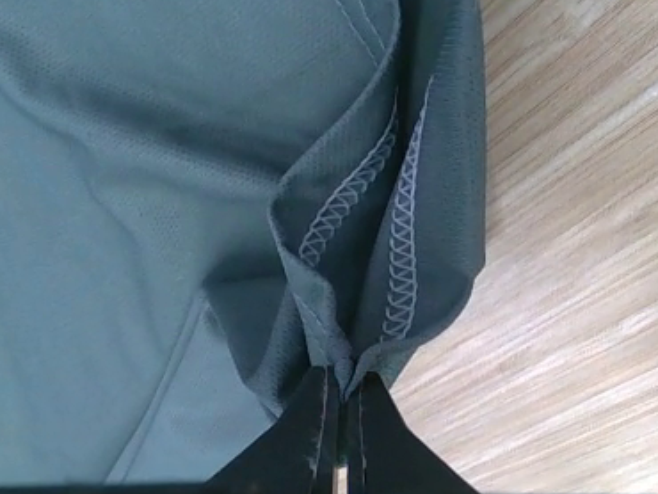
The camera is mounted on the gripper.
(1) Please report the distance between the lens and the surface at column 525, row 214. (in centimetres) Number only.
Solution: 17
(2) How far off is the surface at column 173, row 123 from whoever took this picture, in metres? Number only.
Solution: 0.19
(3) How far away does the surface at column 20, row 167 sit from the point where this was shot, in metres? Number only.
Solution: 0.22
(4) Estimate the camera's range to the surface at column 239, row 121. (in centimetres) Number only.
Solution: 18
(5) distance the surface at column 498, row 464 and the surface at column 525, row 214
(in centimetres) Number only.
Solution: 9
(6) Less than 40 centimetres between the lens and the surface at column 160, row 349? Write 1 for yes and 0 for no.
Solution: 1
